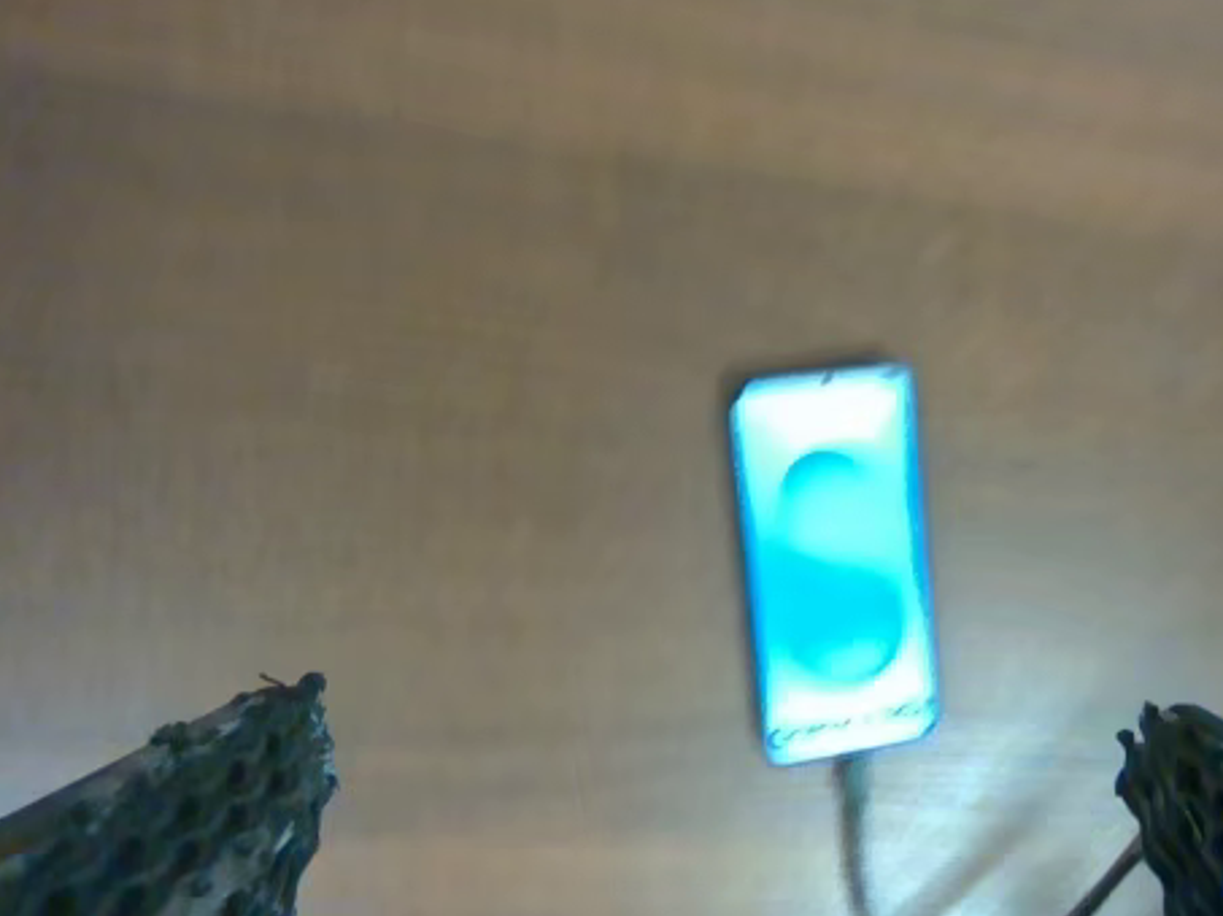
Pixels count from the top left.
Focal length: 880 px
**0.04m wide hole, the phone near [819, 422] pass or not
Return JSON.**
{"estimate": false}

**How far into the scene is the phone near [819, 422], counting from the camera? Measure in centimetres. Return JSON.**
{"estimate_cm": 35.5}

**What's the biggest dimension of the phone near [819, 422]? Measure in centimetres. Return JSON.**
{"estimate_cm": 15.9}

